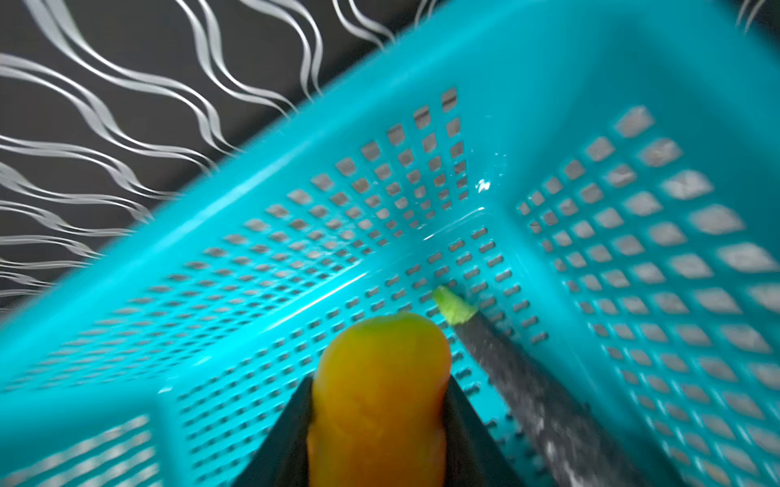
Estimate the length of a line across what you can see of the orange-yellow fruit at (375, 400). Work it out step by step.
Actual size: about 3.7 cm
Edge pixels: (312, 397), (442, 404)
Size in the image = sqrt((442 - 312)^2 + (404 - 397)^2) = 130 px
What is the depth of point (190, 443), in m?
0.200
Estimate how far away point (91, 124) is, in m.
0.164
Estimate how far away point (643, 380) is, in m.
0.116
